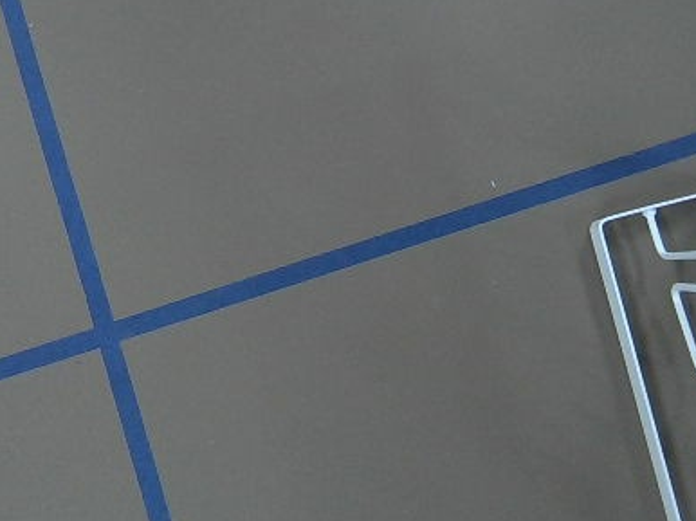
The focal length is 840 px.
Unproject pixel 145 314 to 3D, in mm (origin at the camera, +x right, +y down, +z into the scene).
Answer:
(-101, 27, 418)

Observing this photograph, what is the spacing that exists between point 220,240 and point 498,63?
0.166 meters

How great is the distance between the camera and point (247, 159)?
1.377 ft

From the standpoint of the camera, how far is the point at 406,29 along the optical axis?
0.422m

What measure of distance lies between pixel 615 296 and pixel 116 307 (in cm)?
24.6

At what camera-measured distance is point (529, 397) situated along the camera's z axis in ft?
1.364

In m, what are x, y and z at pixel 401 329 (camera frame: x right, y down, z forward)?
(0.026, 0.033, 0.418)

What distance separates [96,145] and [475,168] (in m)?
0.192

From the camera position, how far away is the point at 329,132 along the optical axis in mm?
420

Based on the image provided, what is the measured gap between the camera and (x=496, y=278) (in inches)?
16.45

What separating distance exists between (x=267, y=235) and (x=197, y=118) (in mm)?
70

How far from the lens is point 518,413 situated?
0.416 meters

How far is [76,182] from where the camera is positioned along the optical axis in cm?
42.0

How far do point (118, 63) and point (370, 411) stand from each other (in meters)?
0.217

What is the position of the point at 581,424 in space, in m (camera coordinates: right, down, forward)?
(0.112, 0.079, 0.415)

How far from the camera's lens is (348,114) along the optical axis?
0.420m

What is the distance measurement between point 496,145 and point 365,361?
12.6 centimetres

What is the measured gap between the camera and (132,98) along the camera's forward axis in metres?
0.421
